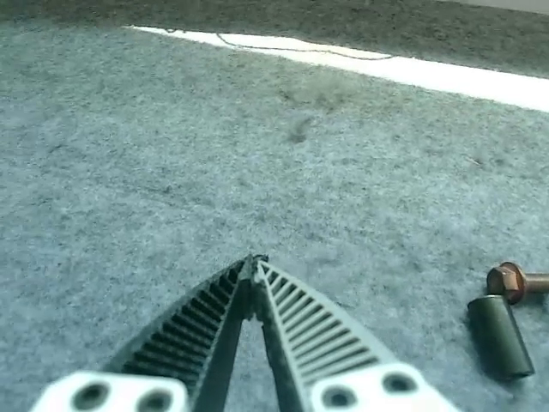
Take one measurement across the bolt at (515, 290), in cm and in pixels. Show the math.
True size ≈ 1.8 cm
Opposite edges: (511, 304), (522, 269)
Apparent size = √((522 - 511)² + (304 - 269)²) = 37 px
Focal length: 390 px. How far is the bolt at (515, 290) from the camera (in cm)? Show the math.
Depth = focal length × true size / apparent size = 390 × 1.8 / 37 = 19.0 cm
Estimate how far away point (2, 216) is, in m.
0.23
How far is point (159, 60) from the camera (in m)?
0.33
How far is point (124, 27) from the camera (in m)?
0.36
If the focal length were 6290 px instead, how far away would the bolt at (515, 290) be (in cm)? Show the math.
Depth = focal length × true size / apparent size = 6290 × 1.8 / 37 = 306.0 cm
